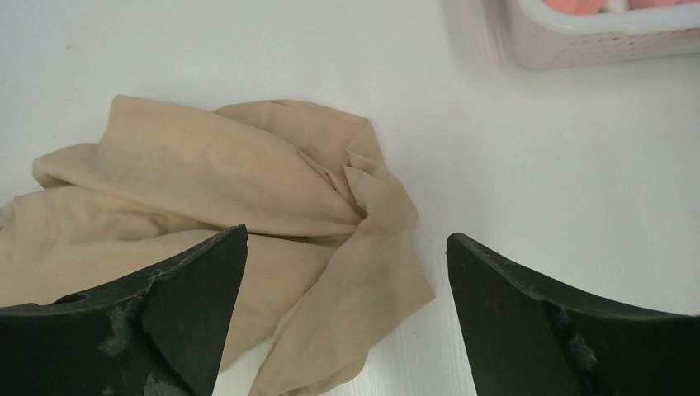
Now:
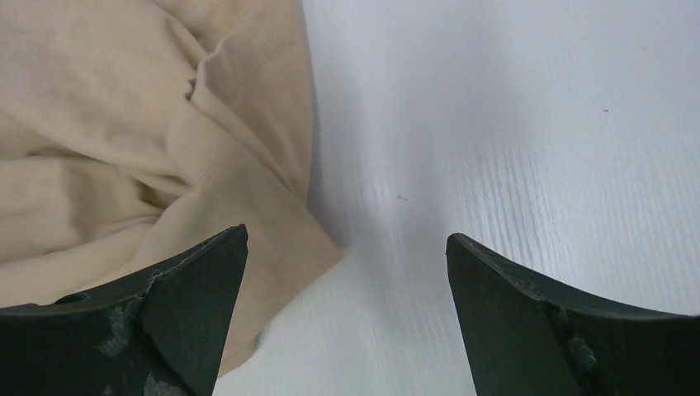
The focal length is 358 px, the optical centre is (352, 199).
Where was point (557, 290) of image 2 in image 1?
on the gripper
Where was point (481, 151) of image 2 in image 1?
hidden
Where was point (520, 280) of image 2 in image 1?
on the gripper
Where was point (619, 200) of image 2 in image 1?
hidden
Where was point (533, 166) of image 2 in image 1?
hidden
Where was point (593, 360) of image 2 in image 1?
on the gripper
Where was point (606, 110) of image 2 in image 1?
hidden
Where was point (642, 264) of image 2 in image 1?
out of view
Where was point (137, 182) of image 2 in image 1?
hidden
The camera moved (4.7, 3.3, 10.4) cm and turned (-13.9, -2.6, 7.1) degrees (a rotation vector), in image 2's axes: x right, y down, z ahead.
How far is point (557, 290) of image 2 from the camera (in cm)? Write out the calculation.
Match in image 1: it moves with the camera, so can't triangulate
Depth by eye ~ 8.5 cm
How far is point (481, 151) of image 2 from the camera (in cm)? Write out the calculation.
Match in image 1: hidden, so can't triangulate
Depth by eye ~ 19.7 cm
